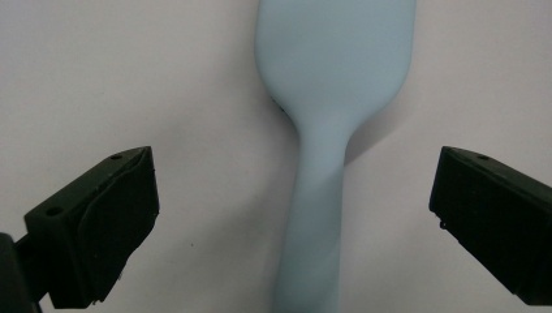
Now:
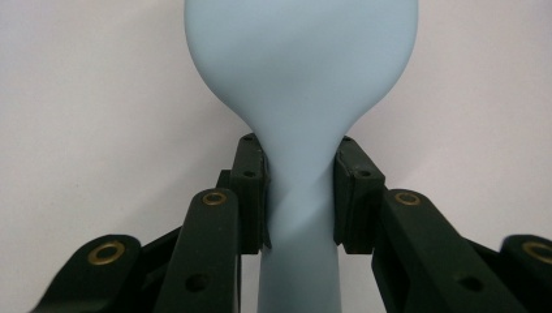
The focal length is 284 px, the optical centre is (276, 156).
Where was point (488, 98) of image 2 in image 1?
[526, 36]
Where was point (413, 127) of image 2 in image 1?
[443, 60]
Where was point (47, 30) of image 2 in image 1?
out of view
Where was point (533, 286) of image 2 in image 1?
on the gripper
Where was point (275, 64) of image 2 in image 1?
out of view
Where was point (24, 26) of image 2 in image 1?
out of view
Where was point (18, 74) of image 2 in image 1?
out of view
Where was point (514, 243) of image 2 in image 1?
on the gripper
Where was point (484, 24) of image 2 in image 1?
out of view
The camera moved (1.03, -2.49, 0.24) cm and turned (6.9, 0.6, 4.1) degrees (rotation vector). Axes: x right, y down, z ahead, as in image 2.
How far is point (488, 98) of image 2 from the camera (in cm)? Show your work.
Match in image 1: (526, 36)
Lens distortion: small
With the camera's turn undone = (526, 36) rotated by (-6.9, -0.6, -4.1) degrees = (502, 59)
Shift in y = 59 − 98 = -39 px
Pixels from centre = 59 − 156 = -97 px
Depth = (focal length × move down − pixels from centre × move ahead) ÷ shift = (284 × (-2.49) − (-97) × 0.24) ÷ (-39) = (-707.16 − (-23.28)) ÷ (-39) = -683.88 ÷ (-39) = 17.5 cm
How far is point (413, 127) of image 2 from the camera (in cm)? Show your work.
Match in image 1: (443, 60)
Lens distortion: small
With the camera's turn undone = (443, 60) rotated by (-6.9, -0.6, -4.1) degrees = (428, 86)
Shift in y = 86 − 127 = -41 px
Pixels from centre = 86 − 156 = -70 px
Depth = (focal length × move down − pixels from centre × move ahead) ÷ shift = (284 × (-2.49) − (-70) × 0.24) ÷ (-41) = (-707.16 − (-16.8)) ÷ (-41) = -690.36 ÷ (-41) = 16.8 cm
